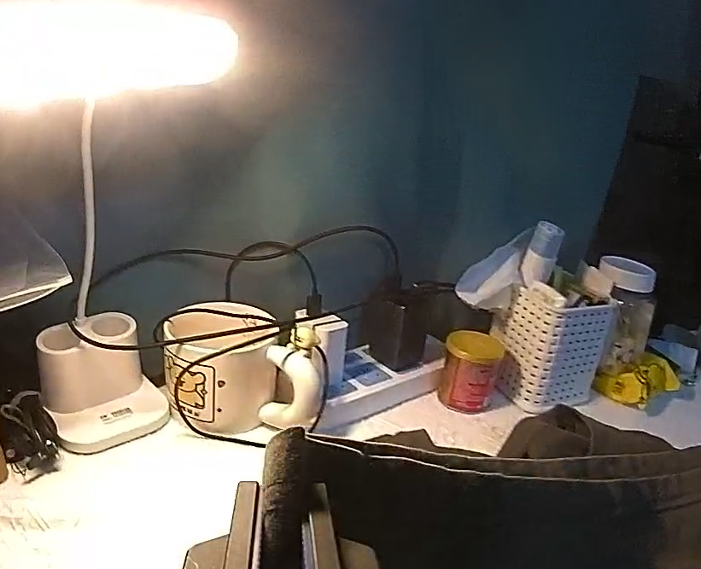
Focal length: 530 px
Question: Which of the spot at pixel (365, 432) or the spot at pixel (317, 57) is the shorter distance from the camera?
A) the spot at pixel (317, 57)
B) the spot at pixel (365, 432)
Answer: A

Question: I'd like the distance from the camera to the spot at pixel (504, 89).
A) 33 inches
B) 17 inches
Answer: B

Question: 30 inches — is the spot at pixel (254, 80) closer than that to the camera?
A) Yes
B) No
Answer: A

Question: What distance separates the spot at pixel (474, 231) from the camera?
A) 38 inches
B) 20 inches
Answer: B

